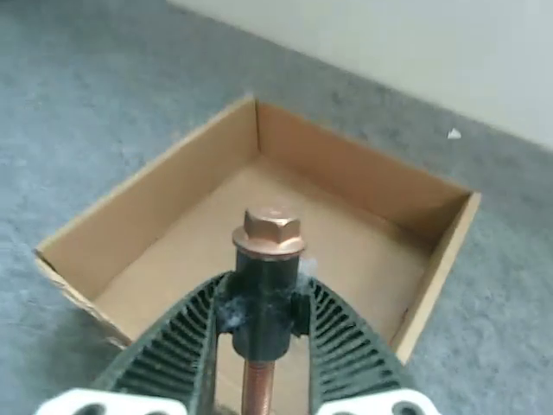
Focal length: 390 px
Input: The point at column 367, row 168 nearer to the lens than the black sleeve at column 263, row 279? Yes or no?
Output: No.
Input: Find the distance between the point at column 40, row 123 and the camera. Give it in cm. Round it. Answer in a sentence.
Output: The distance between the lens and the point at column 40, row 123 is 31 cm.
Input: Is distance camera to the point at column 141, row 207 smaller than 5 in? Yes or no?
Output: No.
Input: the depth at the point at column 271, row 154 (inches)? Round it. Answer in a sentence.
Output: The point at column 271, row 154 sits 11 in from the camera.
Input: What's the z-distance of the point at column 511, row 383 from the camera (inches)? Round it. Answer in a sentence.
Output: The camera is separated from the point at column 511, row 383 by 7 in.
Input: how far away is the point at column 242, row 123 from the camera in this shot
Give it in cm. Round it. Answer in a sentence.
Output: The point at column 242, row 123 is at a depth of 25 cm.
